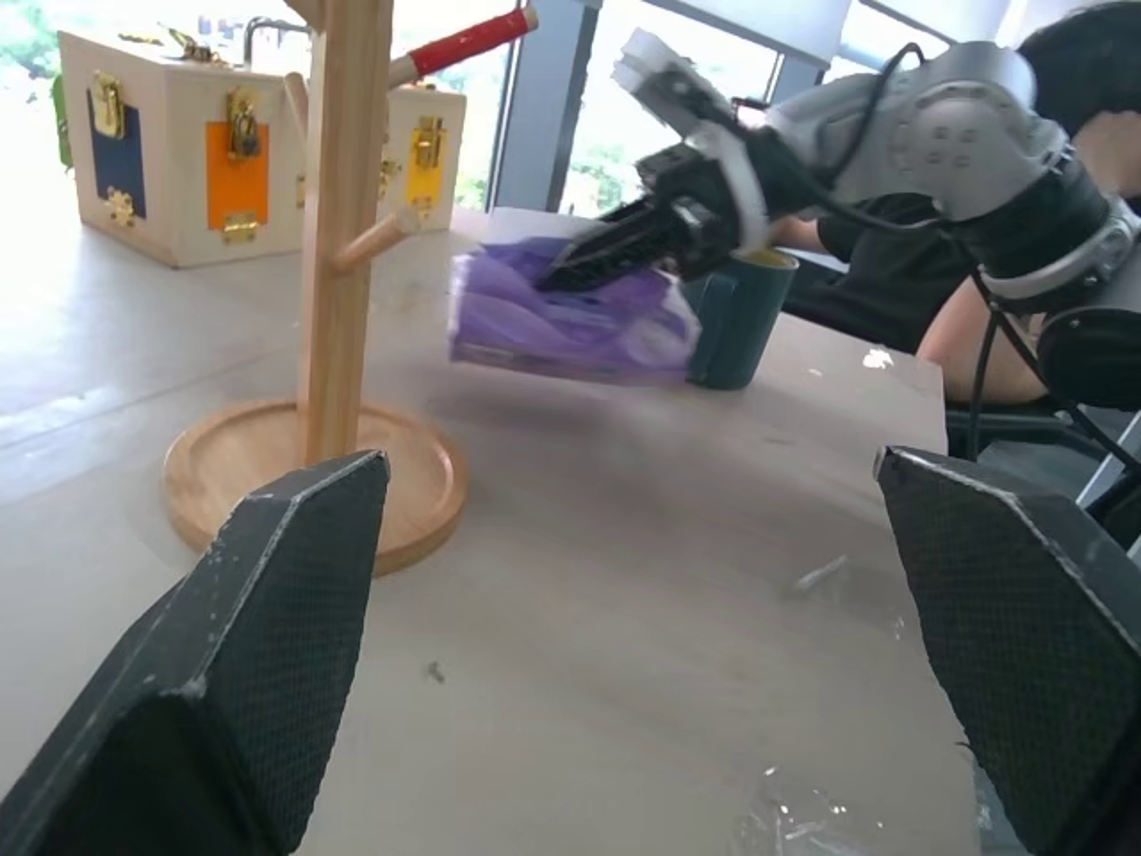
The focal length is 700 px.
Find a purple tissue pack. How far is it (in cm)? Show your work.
Location: (632, 330)
Endpoints: (451, 295), (697, 324)
Apparent span = √((697 − 451)² + (324 − 295)²) = 248 px
Real span ≈ 13.1 cm
Depth = focal length × real span ÷ apparent span = 700 × 13.1 ÷ 248 = 37.0 cm
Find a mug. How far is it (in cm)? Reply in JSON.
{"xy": [735, 302], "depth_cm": 45.7}
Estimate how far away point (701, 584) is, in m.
0.30
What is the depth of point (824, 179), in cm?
34.4
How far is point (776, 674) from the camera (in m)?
0.26
